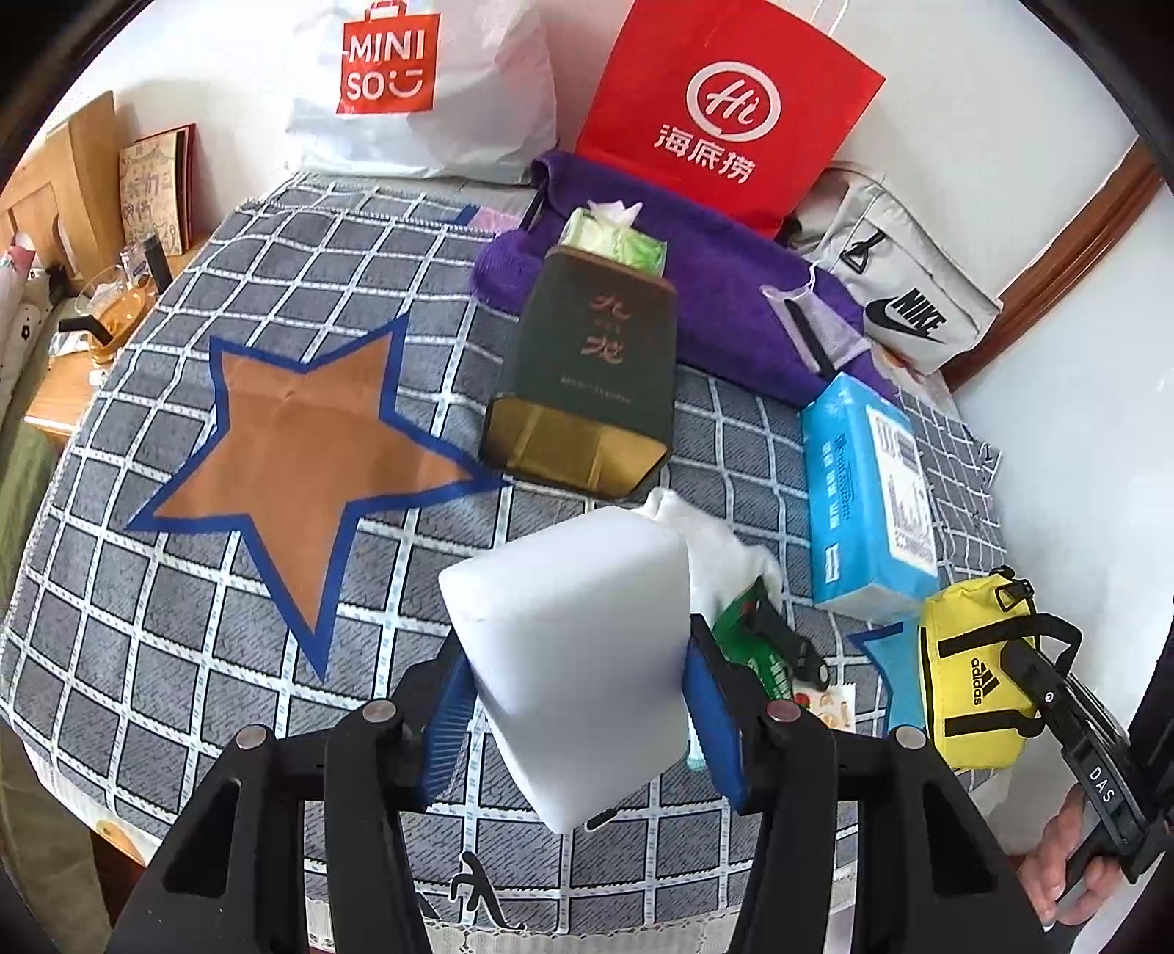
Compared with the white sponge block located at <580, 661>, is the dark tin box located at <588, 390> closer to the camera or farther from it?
farther
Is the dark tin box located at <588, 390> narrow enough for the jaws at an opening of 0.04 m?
nope
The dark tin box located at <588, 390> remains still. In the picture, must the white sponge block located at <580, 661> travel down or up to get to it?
up
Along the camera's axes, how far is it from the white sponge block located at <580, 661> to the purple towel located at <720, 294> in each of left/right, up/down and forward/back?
right by 0.121 m, up by 0.218 m and forward by 0.257 m
